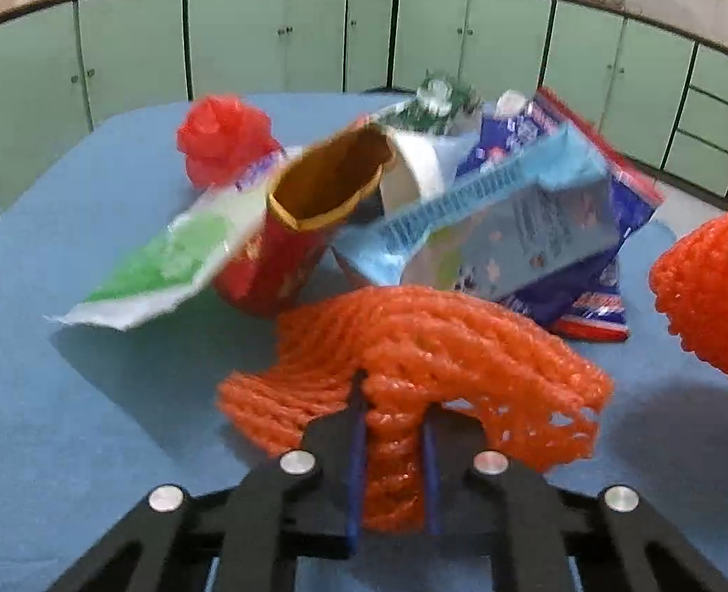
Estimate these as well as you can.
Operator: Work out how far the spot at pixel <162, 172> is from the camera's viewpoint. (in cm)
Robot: 32.3
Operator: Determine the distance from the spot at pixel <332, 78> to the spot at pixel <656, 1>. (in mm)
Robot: 1937
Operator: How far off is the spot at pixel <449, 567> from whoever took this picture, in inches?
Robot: 4.4
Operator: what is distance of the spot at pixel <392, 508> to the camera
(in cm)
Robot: 9.9
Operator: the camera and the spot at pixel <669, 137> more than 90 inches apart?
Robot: no
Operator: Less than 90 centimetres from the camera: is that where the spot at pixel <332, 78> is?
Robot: no
